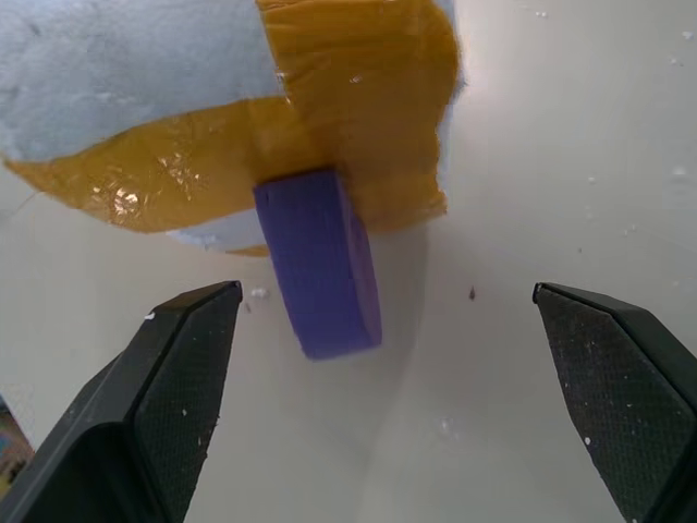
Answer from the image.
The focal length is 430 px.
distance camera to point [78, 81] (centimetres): 7.6
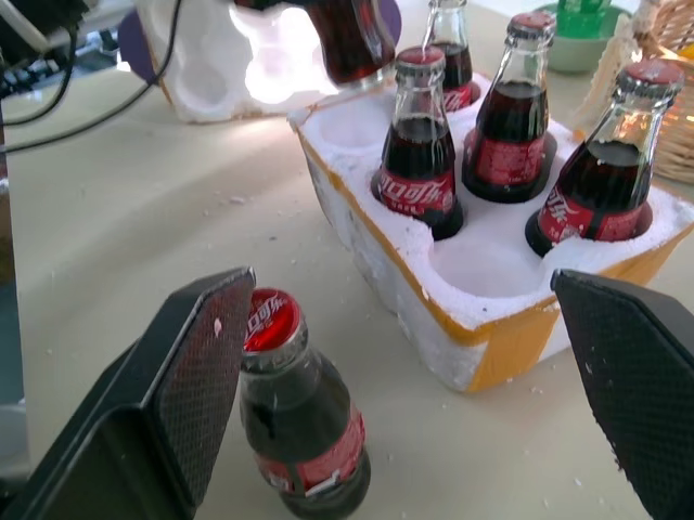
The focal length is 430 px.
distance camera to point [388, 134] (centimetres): 26.9
